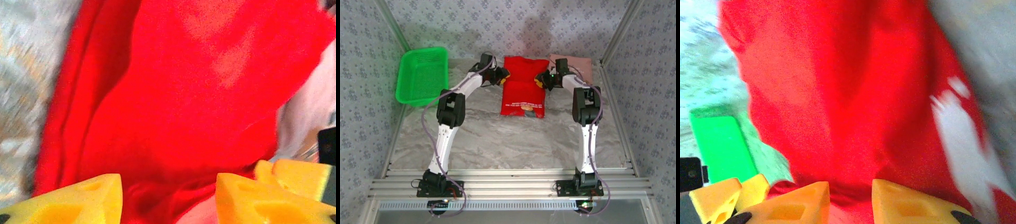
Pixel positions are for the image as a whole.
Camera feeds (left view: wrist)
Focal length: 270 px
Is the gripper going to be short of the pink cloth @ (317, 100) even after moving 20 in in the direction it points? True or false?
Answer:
False.
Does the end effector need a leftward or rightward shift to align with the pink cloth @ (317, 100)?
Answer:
Right.
